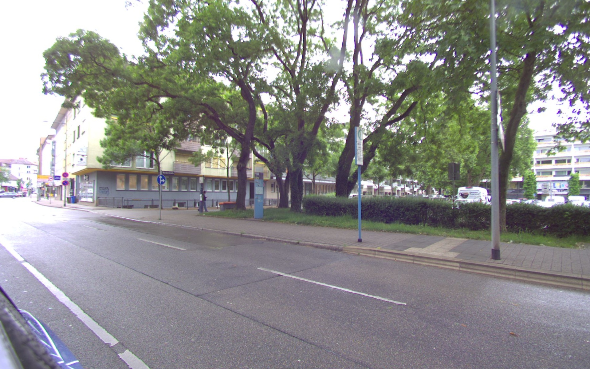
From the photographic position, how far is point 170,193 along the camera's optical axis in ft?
125

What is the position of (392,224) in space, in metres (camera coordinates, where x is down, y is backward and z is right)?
(1.83, -14.26, 4.74)

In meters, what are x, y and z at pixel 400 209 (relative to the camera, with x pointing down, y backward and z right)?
(1.17, -13.97, 5.03)

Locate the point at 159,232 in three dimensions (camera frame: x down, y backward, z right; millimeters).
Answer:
(1954, -12563, -5355)

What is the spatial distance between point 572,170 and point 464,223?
3607 inches

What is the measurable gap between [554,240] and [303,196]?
13.6 metres

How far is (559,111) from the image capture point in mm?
12799

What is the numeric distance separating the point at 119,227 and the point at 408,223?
13208 millimetres

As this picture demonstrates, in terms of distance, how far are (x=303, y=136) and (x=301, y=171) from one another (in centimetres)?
293

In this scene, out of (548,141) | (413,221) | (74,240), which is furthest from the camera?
(548,141)

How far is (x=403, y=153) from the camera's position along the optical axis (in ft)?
66.1

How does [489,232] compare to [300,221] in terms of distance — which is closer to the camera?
[489,232]

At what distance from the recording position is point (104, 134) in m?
31.8

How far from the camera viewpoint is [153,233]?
478 inches

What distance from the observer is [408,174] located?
72.0 ft

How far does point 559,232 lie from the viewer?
10552mm

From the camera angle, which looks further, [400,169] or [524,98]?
[400,169]

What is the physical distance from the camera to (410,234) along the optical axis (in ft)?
35.1

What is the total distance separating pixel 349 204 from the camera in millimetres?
15517

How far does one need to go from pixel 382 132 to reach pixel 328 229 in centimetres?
806

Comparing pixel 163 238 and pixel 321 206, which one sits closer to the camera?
pixel 163 238

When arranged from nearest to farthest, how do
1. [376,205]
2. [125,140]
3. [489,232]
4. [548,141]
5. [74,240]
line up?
[74,240] → [489,232] → [376,205] → [125,140] → [548,141]

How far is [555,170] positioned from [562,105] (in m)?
88.3
